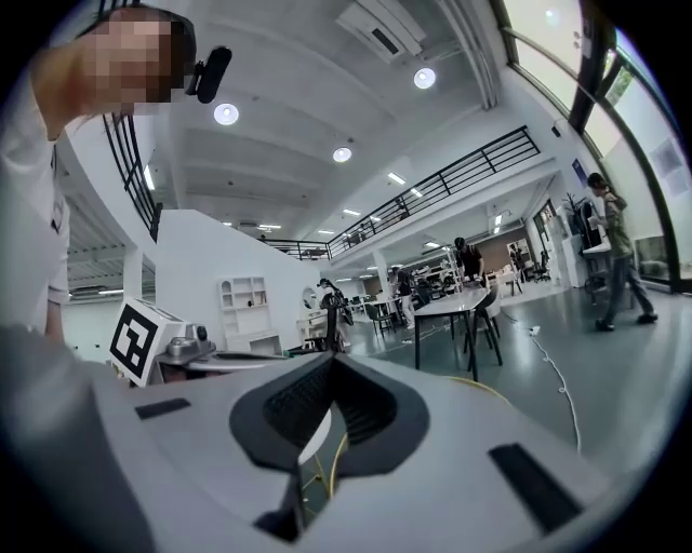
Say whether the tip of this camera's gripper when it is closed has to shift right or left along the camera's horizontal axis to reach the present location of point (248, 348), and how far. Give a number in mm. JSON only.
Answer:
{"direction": "left", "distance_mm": 1546}

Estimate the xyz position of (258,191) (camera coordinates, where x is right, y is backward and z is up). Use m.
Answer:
(-2.764, -4.954, 2.960)

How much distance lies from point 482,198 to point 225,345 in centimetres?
598.1

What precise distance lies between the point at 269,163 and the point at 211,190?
2161 mm

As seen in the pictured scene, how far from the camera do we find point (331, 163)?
465.7 cm

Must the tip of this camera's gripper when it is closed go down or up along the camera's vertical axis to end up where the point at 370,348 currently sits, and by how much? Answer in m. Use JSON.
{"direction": "down", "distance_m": 1.282}

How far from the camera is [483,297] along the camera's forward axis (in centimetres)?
123.6

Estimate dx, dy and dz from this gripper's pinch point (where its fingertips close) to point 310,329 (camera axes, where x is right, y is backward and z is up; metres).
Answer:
(-0.631, -3.481, -1.153)

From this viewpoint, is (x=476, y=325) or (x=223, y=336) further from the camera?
(x=223, y=336)

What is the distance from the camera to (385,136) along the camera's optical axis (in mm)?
3870

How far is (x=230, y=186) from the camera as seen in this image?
430.9 centimetres

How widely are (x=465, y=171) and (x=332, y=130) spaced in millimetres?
3598

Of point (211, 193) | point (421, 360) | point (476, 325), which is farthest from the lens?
point (211, 193)

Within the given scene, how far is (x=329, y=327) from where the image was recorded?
61.51 inches

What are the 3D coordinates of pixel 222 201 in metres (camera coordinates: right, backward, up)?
(-4.104, -4.734, 2.668)

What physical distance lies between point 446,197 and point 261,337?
509.0 centimetres

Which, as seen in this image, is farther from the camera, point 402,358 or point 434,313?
point 402,358

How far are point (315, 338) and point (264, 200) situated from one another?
219.91 inches

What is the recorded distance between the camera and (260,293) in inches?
126.46

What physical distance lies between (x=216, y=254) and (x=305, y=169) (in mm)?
3804

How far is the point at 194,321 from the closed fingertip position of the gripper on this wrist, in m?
3.36

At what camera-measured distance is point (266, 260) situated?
11.522 feet

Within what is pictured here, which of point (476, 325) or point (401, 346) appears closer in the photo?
point (476, 325)

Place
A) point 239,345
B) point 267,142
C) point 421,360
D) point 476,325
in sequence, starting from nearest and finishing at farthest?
point 476,325 → point 421,360 → point 239,345 → point 267,142

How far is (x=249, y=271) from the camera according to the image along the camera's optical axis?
3160mm

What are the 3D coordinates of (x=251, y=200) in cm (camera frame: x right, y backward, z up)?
(-317.7, -521.1, 279.4)

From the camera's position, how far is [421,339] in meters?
2.55
